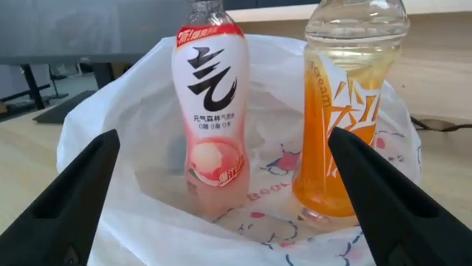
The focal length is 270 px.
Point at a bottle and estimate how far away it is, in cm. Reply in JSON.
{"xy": [210, 55], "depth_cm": 20.1}
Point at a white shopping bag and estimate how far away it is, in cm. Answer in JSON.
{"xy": [160, 244], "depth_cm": 19.8}
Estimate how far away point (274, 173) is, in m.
0.331
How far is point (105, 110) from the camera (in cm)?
21.6
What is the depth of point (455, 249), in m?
0.064
